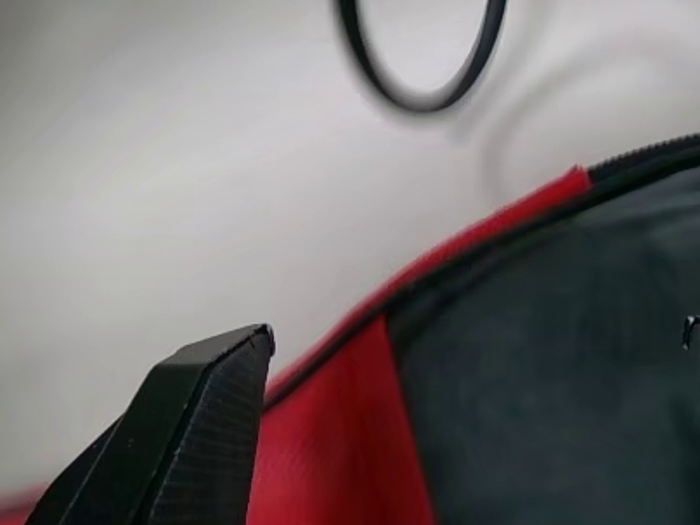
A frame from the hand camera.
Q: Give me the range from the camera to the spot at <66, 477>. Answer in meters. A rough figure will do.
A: 0.07 meters
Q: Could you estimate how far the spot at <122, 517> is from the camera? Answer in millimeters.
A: 60 millimeters
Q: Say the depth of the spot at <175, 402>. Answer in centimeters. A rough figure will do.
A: 7 centimeters
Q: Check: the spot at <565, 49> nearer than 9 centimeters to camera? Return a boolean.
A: false
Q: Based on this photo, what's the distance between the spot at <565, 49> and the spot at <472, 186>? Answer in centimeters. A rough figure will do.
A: 6 centimeters
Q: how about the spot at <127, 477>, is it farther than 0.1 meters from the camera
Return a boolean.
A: false
